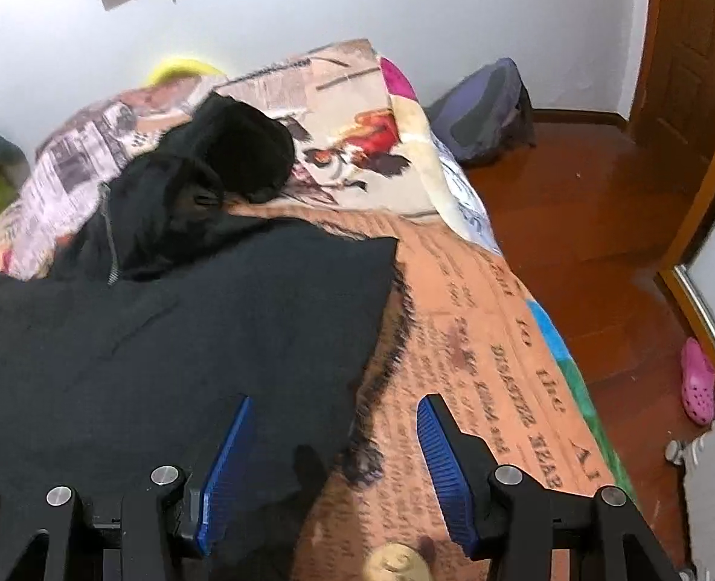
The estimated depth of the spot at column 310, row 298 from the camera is 8.9 inches.
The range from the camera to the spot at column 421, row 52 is 49.2 inches.
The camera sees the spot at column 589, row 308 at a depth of 35.1 inches.
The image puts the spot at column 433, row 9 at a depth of 43.4 inches.
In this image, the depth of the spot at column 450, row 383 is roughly 8.8 inches.
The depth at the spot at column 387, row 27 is 45.3 inches.
